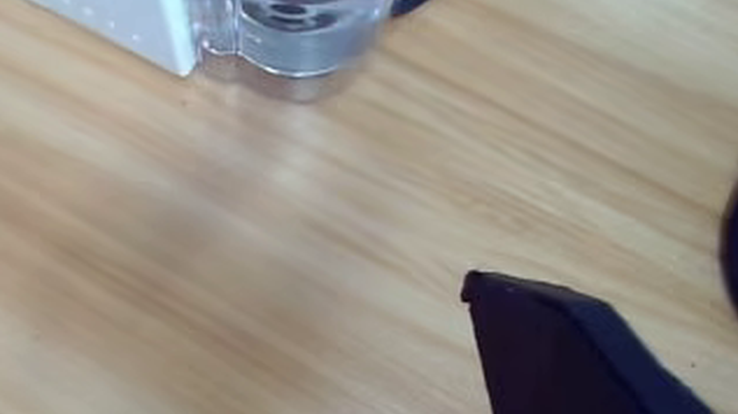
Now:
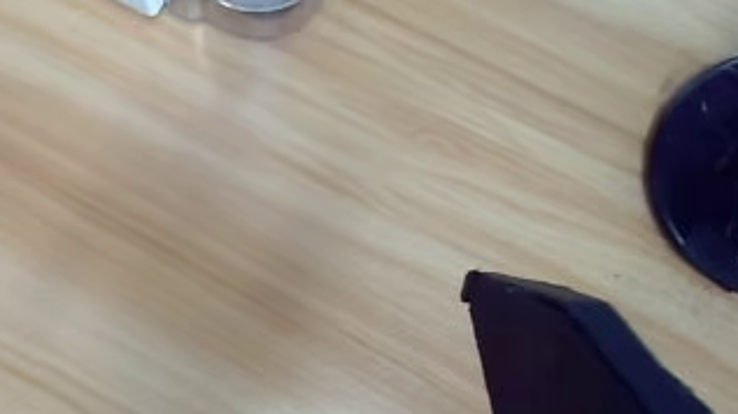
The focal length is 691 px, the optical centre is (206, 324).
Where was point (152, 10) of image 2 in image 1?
[183, 70]
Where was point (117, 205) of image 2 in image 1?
[143, 278]
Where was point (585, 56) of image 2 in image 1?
[655, 123]
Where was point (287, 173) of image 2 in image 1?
[327, 246]
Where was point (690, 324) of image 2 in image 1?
out of view
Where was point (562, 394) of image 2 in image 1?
on the gripper
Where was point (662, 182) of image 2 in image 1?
out of view
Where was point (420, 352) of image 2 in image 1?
out of view
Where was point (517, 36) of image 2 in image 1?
[581, 100]
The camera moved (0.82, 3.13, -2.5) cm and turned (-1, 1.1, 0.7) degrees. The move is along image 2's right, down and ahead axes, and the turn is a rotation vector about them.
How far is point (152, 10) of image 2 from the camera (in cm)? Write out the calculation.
Match in image 1: (183, 70)
Lens distortion: small
Without the rotation = (183, 70) rotated by (1, -1.1, -0.7) degrees = (166, 56)
Shift in y = 56 - 10 = 46 px
Pixels from centre = 56 - 324 = -268 px
Depth = (focal length * move down - pixels from centre * move ahead) / shift = (691 * 3.13 - (-268) * (-2.5)) / 46 = (2162.83 - 670) / 46 = 1492.83 / 46 = 32.5 cm
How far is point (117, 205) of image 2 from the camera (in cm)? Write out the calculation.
Match in image 1: (143, 278)
Lens distortion: small
Without the rotation = (143, 278) rotated by (1, -1.1, -0.7) degrees = (129, 267)
Shift in y = 267 - 205 = 62 px
Pixels from centre = 267 - 324 = -57 px
Depth = (focal length * move down - pixels from centre * move ahead) / shift = (691 * 3.13 - (-57) * (-2.5)) / 62 = (2162.83 - 142.5) / 62 = 2020.33 / 62 = 32.6 cm
